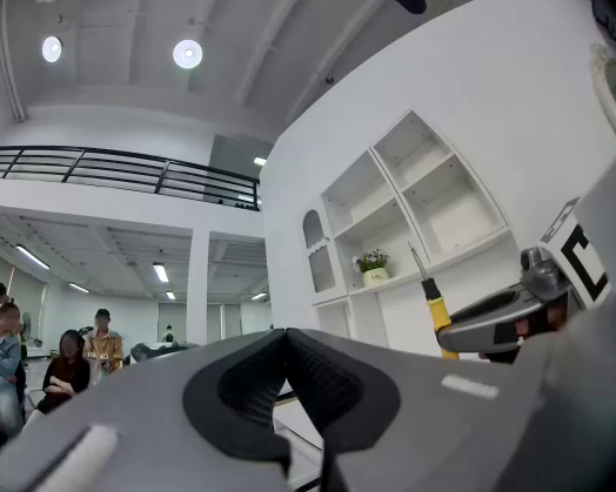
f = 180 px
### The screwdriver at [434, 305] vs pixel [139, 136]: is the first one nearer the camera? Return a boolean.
True

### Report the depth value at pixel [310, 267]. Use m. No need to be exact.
Roughly 1.12 metres.

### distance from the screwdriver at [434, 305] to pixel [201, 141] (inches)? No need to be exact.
Roughly 164 inches.

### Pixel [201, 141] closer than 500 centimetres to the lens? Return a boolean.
True

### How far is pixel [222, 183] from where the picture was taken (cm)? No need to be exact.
Roughly 271 centimetres.

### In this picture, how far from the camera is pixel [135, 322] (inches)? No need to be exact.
Roughly 153 inches.

